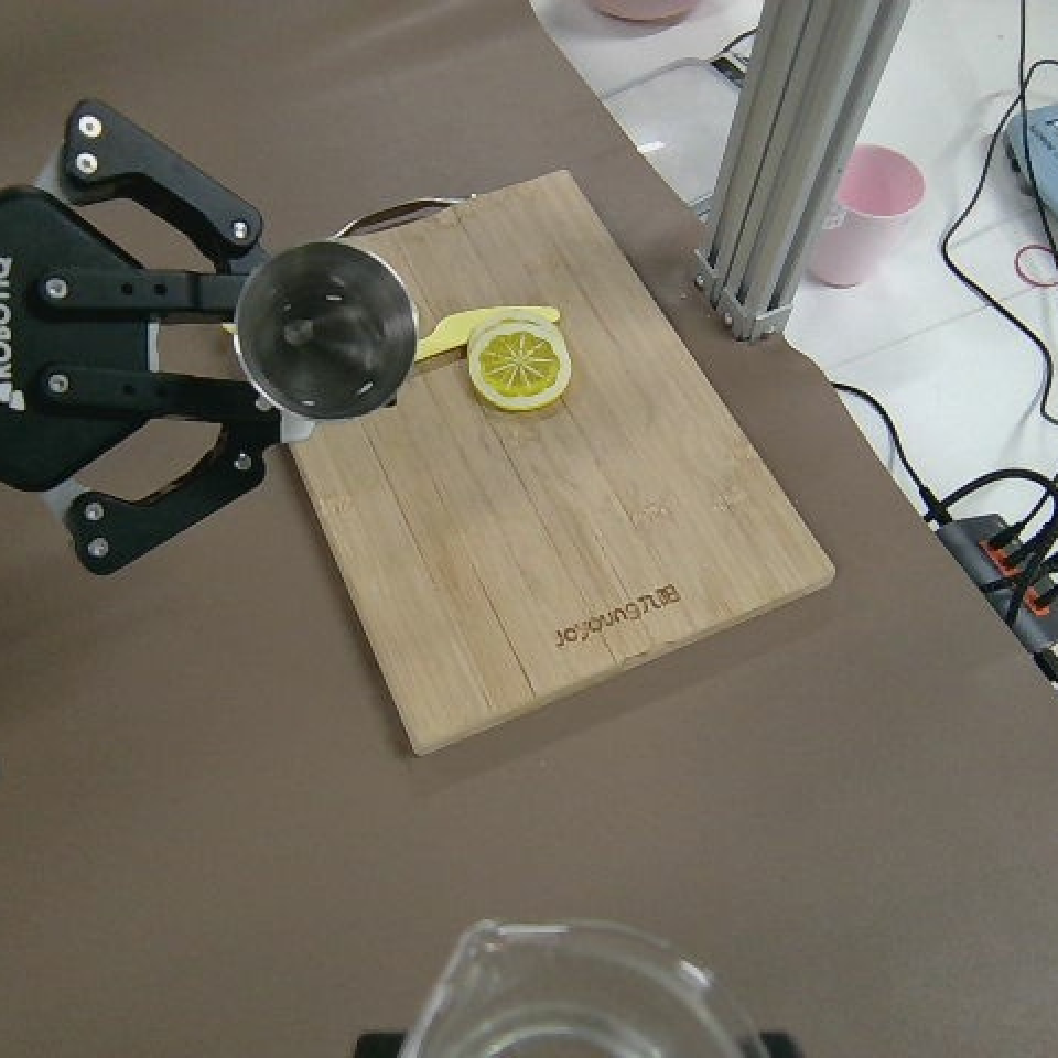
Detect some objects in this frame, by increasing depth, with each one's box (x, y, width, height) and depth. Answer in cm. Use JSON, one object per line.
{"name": "wooden cutting board", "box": [291, 172, 542, 582], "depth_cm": 53.6}
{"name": "lemon slice", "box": [467, 311, 104, 101], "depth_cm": 59.0}
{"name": "yellow knife", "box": [414, 306, 146, 55], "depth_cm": 60.3}
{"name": "pink cup", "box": [809, 143, 117, 144], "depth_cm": 74.2}

